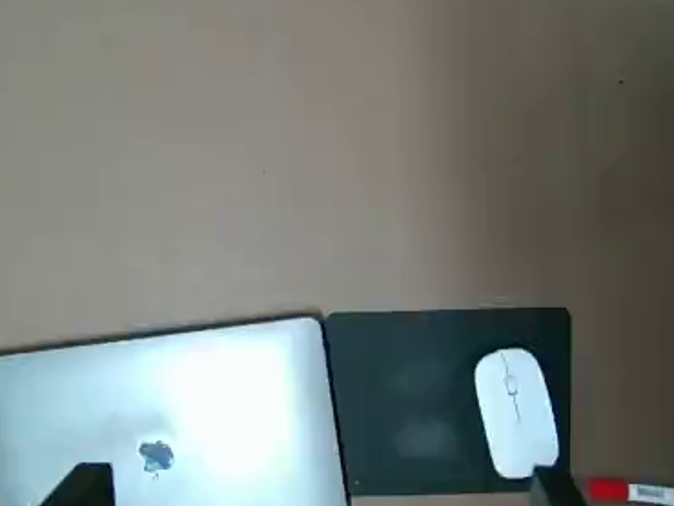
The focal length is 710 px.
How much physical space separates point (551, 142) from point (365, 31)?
17.7cm

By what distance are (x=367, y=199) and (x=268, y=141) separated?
0.307ft

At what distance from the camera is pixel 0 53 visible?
58.1cm

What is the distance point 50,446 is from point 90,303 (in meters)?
0.128

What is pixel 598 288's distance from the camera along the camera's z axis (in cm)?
58.7

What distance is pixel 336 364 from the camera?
60.0 centimetres

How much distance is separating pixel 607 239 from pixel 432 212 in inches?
5.85

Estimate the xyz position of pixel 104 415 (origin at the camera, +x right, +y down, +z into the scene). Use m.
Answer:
(-0.196, 0.138, 0.605)

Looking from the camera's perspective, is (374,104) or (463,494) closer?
(374,104)

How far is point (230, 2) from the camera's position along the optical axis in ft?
1.869

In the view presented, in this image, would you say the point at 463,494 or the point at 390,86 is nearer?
the point at 390,86

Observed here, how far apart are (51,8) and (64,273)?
21.7cm

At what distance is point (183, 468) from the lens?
60.9 cm

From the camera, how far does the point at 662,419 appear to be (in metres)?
0.598

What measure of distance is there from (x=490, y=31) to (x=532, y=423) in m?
0.323

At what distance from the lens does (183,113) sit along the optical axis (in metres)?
0.582

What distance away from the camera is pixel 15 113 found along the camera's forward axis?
587 mm

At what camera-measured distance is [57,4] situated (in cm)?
57.5

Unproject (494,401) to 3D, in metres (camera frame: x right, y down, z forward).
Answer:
(0.130, 0.123, 0.580)

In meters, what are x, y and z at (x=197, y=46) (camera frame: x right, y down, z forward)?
(-0.112, -0.167, 0.575)
